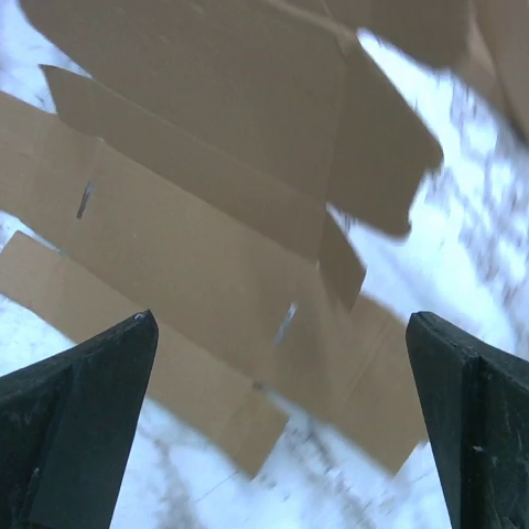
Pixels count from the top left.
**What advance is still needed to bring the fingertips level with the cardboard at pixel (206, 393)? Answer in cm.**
4.3 centimeters.

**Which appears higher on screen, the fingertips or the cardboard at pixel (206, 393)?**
The fingertips.

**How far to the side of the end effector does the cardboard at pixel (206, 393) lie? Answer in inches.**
Left by 2.3 inches.

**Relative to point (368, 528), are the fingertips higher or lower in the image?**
Higher.

